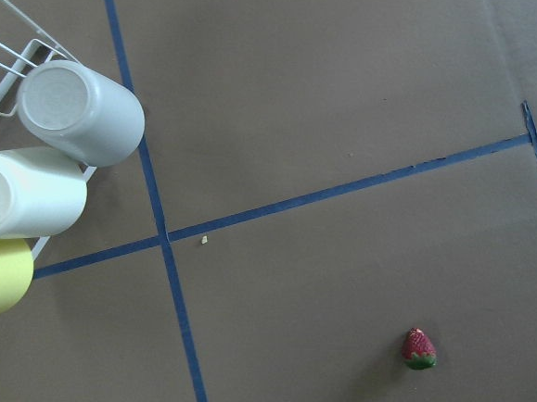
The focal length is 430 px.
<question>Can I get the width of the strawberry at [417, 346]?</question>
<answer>about 2.9 cm</answer>
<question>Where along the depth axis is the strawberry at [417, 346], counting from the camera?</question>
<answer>about 40.2 cm</answer>
